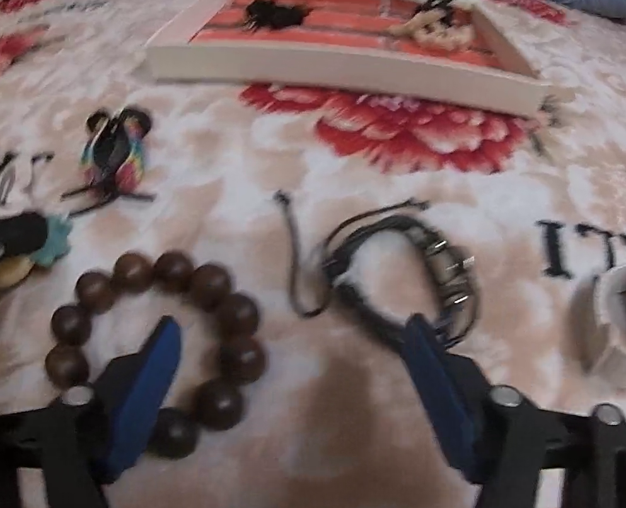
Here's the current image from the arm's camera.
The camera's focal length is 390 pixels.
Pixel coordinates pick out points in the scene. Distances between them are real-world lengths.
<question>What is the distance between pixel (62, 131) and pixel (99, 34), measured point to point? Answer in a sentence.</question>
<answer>The actual distance between pixel (62, 131) and pixel (99, 34) is close to 0.240 m.</answer>
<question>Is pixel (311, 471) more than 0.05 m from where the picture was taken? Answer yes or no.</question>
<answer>yes</answer>
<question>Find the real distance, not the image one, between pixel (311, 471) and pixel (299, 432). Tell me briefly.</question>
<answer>Pixel (311, 471) and pixel (299, 432) sit about 0.015 m from each other.</answer>
